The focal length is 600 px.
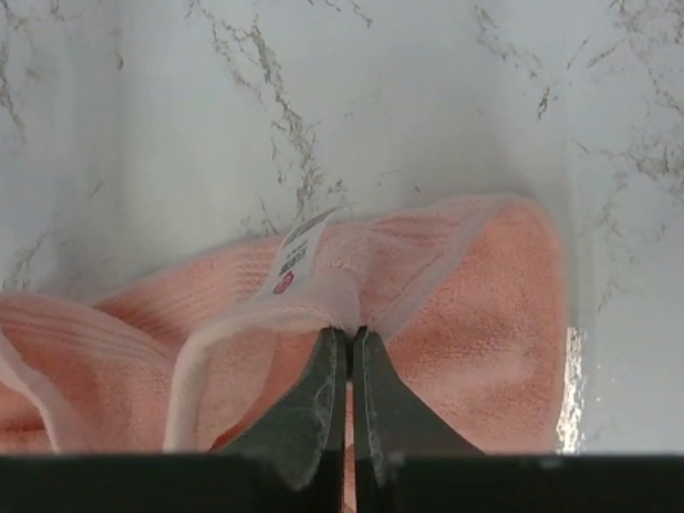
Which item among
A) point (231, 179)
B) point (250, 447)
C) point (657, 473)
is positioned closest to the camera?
point (657, 473)

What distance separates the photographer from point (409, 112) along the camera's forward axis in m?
0.264

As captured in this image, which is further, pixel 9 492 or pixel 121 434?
pixel 121 434

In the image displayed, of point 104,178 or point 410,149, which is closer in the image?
point 410,149

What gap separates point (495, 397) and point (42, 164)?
9.93 inches

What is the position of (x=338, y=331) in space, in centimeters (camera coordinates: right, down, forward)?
(-0.1, 1.8, 14.4)

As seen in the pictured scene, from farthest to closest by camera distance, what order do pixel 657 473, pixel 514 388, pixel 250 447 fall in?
pixel 514 388, pixel 250 447, pixel 657 473

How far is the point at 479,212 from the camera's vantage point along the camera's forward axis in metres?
0.242

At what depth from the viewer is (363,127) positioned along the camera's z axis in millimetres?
270

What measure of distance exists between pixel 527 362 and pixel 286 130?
148mm

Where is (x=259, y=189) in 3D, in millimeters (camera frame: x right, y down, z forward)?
(-39, -32, 283)

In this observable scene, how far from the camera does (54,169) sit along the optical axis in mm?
311

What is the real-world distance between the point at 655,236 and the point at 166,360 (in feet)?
0.704

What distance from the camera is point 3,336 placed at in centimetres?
24.9

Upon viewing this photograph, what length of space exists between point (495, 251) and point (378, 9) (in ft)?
0.396

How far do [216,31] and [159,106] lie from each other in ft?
0.149

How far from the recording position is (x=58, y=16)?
12.20 inches

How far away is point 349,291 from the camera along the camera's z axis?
16.5cm

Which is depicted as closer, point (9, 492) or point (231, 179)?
point (9, 492)

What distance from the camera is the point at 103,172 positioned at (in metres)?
0.304

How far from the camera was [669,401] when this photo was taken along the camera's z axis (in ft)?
0.781

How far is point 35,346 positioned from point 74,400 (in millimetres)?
28

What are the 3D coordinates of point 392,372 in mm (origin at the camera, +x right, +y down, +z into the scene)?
(10, 22, 113)
